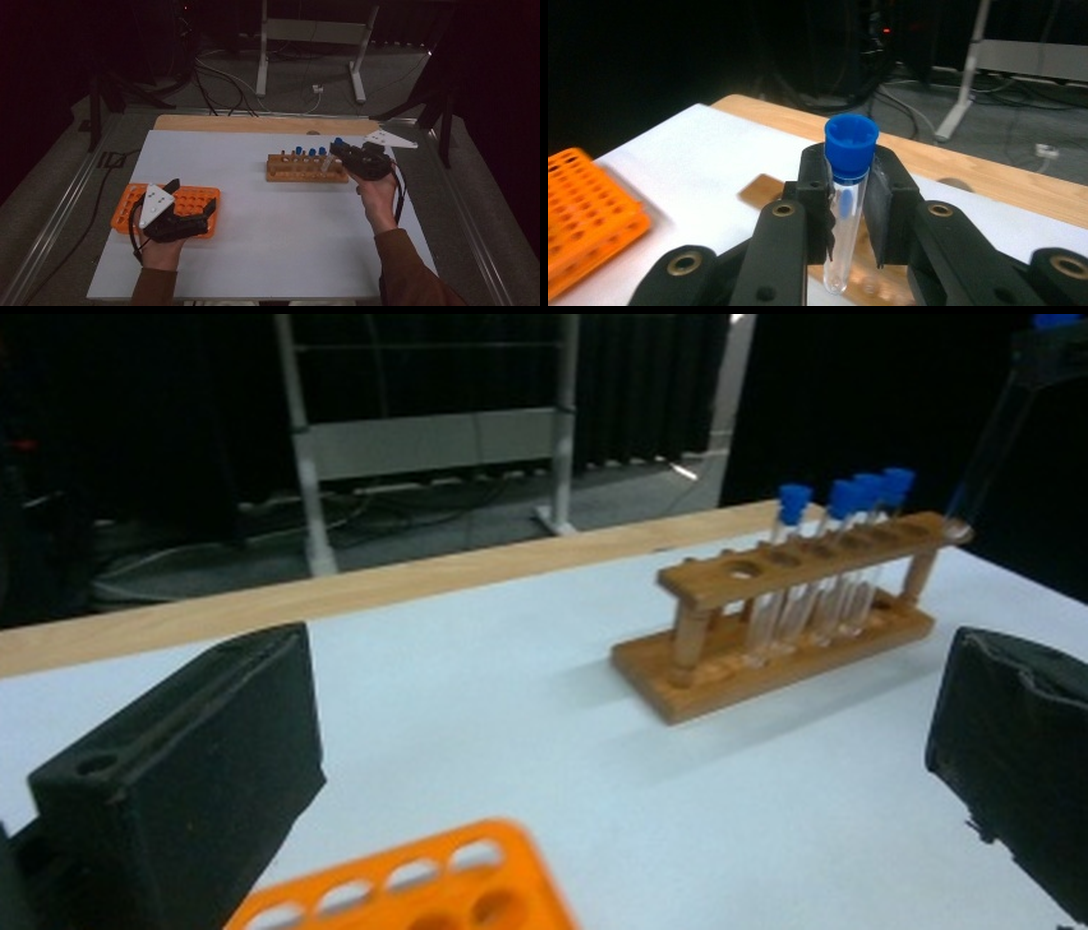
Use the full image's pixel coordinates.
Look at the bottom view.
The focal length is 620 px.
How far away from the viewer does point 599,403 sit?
2452 millimetres

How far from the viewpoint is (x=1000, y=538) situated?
39.87 inches

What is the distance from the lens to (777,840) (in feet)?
0.959

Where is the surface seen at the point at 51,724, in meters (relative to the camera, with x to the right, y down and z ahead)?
(-0.264, 0.055, 0.339)

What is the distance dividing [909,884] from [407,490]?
221.3 centimetres

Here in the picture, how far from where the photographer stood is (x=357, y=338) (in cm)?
185.4

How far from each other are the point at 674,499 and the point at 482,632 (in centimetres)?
207.6

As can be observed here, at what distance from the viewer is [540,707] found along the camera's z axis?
1.207 feet

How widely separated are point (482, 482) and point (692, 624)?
216.2 centimetres

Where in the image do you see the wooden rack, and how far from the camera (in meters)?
(788, 630), 0.398 meters

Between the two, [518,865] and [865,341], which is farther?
[865,341]

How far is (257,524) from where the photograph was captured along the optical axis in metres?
2.039

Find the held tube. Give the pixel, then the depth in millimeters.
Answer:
[1010, 415], 323 millimeters

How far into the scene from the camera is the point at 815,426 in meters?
1.355

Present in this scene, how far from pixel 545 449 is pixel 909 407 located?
1.073 metres

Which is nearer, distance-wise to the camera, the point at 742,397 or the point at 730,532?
the point at 730,532

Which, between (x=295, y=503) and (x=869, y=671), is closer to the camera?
(x=869, y=671)

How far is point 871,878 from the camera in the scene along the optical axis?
0.275 m

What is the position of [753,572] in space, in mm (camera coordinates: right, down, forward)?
(120, -28, 350)
